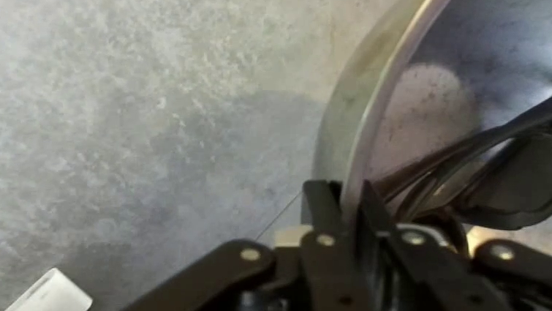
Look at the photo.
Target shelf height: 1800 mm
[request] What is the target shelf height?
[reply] 1800 mm
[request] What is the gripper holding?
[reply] The rim of a metal bowl
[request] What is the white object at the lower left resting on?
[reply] The white object is on a mottled grey surface.
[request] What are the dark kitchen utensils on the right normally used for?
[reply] Cooking or serving food
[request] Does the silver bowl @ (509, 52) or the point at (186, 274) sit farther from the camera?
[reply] the silver bowl @ (509, 52)
